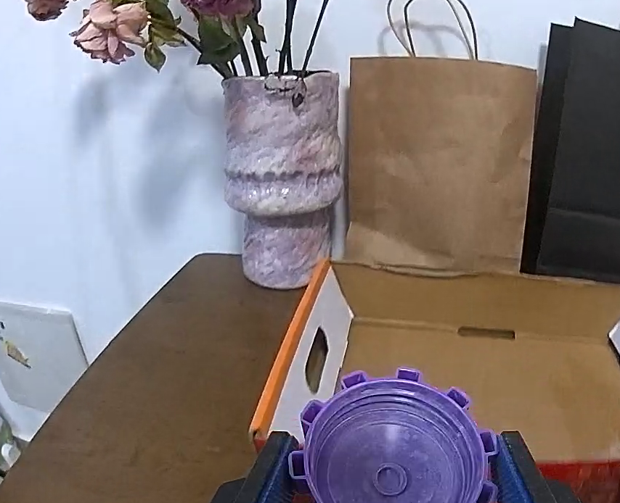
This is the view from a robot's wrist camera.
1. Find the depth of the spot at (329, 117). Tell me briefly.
44.8 centimeters or so.
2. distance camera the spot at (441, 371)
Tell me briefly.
Roughly 36.4 centimeters from the viewpoint.
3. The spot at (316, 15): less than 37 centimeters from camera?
no
